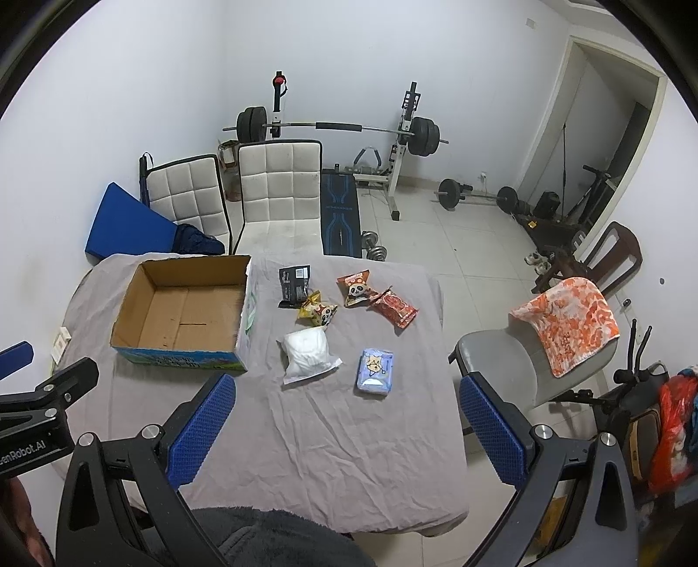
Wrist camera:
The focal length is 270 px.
**Find the distance between the spot at pixel <381, 282> and the camera. Use feet. Number only.**
2.4

**How far off is the spot at pixel <543, 328> from whoever took this picture (feet)? Number only.**
2.9

**Using depth, how far is the spot at pixel <298, 80> from the spot at pixel <381, 282> (feet)? Number only.**
6.1

**How far off is the spot at pixel <298, 80> from whoever took this picture (feet)? Number only.**
5.0

**Does the gap between the lens and the spot at pixel <269, 131> exceed 8 ft? True or false?**
False

**Relative to the camera, is the spot at pixel <387, 133> nearer than the spot at pixel <477, 404>? True or false?**
False

